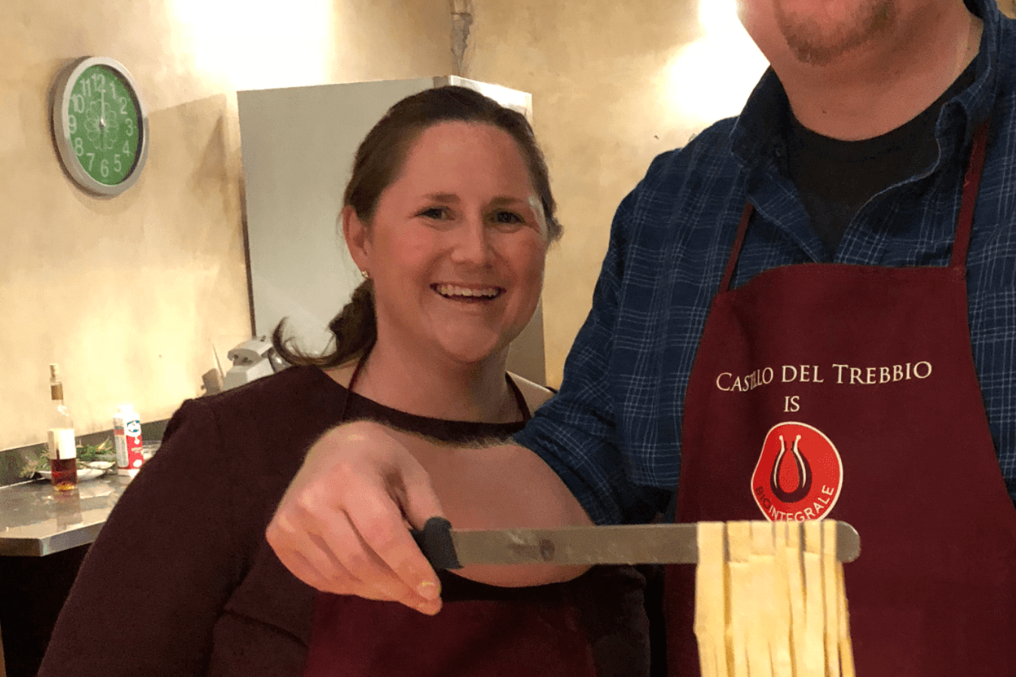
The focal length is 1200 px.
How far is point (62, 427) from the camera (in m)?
3.658
